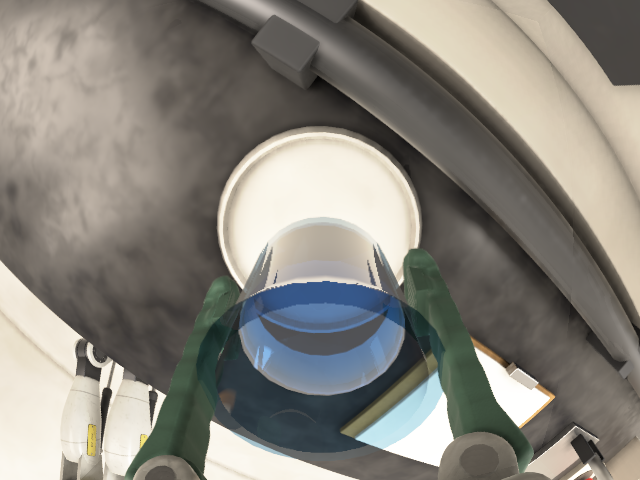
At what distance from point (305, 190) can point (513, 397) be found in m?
0.37

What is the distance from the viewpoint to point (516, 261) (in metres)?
0.29

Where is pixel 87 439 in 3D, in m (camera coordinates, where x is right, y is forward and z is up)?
(-0.618, 0.583, -0.530)

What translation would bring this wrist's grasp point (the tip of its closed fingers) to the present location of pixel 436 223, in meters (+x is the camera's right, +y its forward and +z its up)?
(0.104, 0.103, 0.043)

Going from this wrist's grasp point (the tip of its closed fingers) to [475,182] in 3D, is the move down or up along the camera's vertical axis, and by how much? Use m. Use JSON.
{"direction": "up", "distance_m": 0.065}

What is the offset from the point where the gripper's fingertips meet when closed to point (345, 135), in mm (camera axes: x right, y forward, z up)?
(19, 65, 109)

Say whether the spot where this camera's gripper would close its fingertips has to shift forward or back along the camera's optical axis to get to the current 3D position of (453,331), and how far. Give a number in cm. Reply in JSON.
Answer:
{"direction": "back", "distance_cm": 7.0}

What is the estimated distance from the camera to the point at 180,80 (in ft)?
0.78

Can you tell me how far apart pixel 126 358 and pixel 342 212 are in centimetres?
32.1

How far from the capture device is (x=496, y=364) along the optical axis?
1.035 feet

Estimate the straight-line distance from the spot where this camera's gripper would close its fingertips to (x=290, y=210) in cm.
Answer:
11.0

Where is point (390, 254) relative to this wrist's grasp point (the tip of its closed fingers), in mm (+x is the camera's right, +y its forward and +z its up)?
(61, 105, 15)

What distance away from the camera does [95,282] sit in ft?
0.99

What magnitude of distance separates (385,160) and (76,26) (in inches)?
13.41

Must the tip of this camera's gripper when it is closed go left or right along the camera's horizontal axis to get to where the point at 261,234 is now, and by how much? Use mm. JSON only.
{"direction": "left", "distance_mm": 51}

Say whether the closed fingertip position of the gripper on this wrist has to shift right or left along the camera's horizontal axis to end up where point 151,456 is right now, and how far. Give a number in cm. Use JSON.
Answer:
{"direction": "left", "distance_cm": 4.8}

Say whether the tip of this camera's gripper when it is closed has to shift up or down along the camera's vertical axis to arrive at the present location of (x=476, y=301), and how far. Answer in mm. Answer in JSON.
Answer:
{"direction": "down", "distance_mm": 36}

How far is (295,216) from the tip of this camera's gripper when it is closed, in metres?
0.11

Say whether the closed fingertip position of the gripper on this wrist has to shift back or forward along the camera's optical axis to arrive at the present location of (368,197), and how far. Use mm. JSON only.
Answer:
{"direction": "forward", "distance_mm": 89}

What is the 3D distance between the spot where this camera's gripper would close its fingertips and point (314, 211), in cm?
10.7
